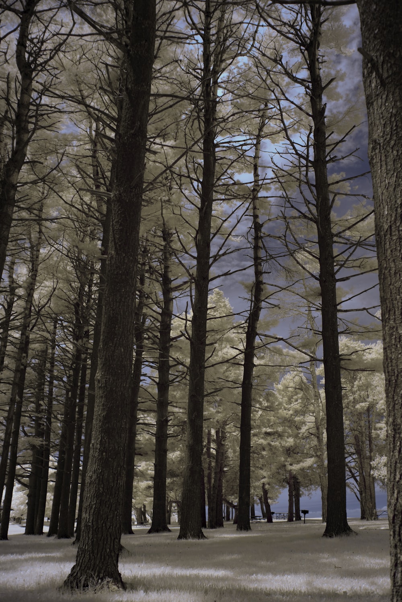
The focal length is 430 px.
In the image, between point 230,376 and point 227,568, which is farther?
point 230,376

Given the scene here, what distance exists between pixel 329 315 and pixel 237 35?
6.91 metres

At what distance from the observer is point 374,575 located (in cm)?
423

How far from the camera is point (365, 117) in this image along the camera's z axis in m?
11.2

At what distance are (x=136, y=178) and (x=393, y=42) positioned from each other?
3141 mm

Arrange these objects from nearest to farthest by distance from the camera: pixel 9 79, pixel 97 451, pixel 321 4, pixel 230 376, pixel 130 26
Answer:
pixel 321 4 → pixel 97 451 → pixel 130 26 → pixel 9 79 → pixel 230 376

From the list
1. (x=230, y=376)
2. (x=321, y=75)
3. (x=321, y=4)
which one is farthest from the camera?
(x=230, y=376)

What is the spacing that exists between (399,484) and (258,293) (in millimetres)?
11554

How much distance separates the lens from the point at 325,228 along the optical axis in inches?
375

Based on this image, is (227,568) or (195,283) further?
(195,283)

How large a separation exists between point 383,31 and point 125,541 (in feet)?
32.9

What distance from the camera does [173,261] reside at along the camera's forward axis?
915 centimetres

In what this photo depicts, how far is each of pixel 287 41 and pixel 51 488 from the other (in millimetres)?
26711

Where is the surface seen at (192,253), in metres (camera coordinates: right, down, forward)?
(-0.21, -1.17, 10.58)

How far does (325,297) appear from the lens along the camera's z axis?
9.16 metres

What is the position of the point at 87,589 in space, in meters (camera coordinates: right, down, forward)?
(-1.00, 2.55, 3.77)

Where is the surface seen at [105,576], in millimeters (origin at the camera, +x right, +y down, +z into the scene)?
(-878, 2542, 3936)

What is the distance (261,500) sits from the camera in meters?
35.2

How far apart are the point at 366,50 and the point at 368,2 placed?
0.29 meters

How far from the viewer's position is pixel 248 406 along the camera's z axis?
12586mm

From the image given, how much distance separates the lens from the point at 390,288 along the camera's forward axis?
2.39 metres

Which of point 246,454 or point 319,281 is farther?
point 246,454

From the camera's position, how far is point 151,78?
5.32m
